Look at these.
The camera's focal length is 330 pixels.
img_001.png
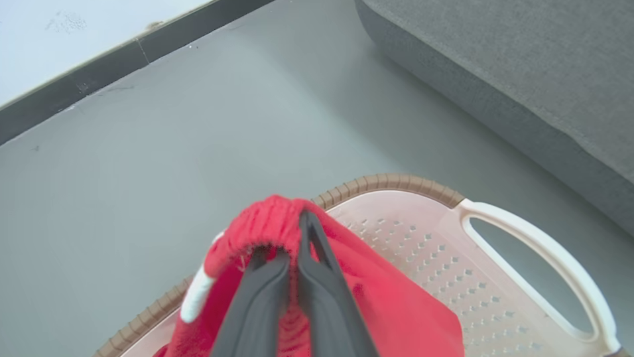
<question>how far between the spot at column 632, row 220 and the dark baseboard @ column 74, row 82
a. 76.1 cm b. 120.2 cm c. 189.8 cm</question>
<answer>a.</answer>
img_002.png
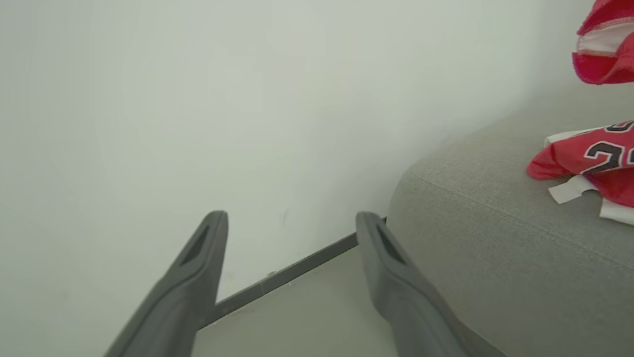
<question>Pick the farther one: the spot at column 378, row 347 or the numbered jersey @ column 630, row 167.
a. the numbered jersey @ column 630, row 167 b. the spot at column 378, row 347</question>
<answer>b.</answer>
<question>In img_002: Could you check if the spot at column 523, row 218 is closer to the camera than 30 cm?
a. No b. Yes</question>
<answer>a.</answer>
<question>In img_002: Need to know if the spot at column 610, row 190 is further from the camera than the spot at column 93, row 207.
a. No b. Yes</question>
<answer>a.</answer>
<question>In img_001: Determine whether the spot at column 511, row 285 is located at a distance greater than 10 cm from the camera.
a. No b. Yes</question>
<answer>b.</answer>
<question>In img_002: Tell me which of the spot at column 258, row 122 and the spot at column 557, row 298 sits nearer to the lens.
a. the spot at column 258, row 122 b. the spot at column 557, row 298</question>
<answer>b.</answer>
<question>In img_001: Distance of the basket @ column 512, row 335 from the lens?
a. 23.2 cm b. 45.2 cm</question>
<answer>a.</answer>
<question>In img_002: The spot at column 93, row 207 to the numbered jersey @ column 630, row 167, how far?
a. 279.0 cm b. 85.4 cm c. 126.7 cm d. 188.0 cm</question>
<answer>b.</answer>
